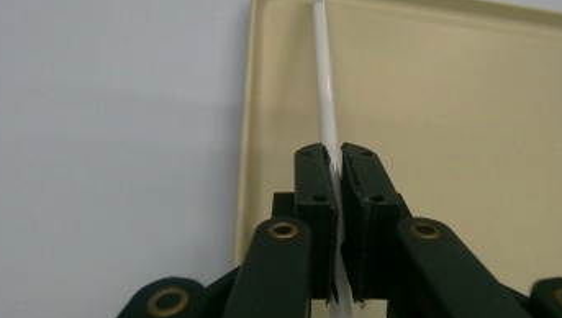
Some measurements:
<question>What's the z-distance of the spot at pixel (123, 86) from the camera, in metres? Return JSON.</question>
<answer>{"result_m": 0.168}</answer>
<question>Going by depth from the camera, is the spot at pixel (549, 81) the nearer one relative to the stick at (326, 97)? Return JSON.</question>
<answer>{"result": false}</answer>
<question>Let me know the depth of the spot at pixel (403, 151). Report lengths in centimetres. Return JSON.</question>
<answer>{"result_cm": 16.8}</answer>
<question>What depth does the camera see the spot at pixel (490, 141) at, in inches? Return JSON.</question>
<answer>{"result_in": 7.1}</answer>
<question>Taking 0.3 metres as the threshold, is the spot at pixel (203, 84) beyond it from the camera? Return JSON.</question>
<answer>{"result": false}</answer>
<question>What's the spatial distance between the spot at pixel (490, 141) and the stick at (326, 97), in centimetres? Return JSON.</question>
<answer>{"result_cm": 10.1}</answer>
